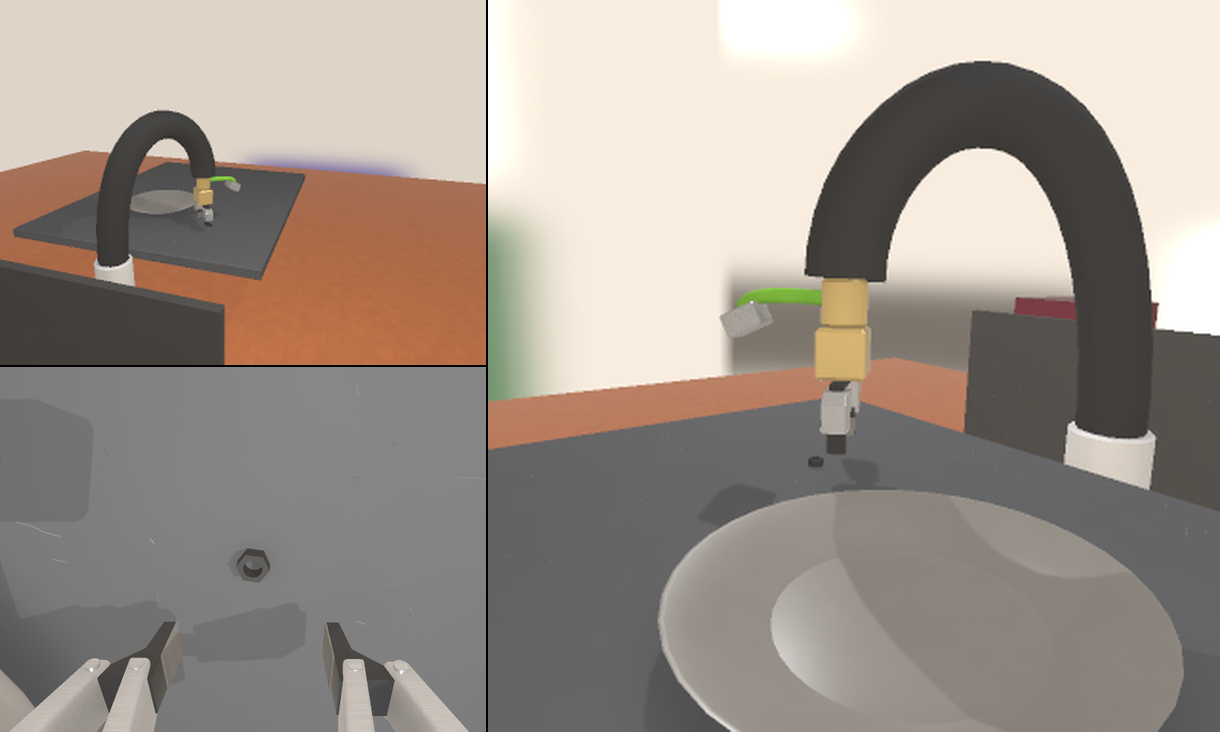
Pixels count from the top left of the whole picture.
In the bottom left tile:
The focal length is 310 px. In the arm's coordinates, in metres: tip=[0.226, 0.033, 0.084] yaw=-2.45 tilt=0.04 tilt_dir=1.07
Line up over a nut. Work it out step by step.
Nut: at (251, 572)
Spot straight below the gripper: (256, 605)
Gap right in the picture ≈ -0.002 m
Gap up in the picture ≈ 0.021 m
Picture right, in the arm's axes = (cos(yaw), sin(yaw)) = (cos(-2.45), sin(-2.45)) = (-0.770, -0.638)
Picture up, in the arm's axes = (-sin(yaw), cos(yaw)) = (0.638, -0.770)
Move = gap right × picture right + gap up × picture up = -0.002 × (-0.770, -0.638) + 0.021 × (0.638, -0.770) = (0.015, -0.015) m
Target = tip + move = (0.226, 0.033) + (0.015, -0.015) = (0.241, 0.018) m
Length of the move = √(0.015² + (-0.015)²) = 0.021 m
Lined up before moving (within 0.02 m)? 0.021 ≥ 0.02, so no
